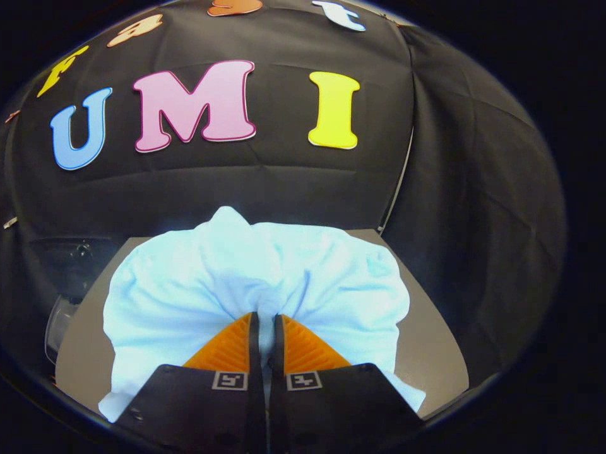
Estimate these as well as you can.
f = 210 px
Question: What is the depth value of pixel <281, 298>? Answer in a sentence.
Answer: Pixel <281, 298> lies at roughly 15.6 cm from the camera.

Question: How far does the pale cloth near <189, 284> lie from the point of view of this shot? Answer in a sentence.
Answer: The estimated depth of the pale cloth near <189, 284> from the camera is 15.5 cm.

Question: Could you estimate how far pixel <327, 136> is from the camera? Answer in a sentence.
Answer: As far as I can tell, pixel <327, 136> is 54.7 cm from the camera.

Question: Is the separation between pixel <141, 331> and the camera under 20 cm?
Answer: Yes

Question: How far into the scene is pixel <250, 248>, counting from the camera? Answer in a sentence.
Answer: The distance from the camera to pixel <250, 248> is 20.1 cm.

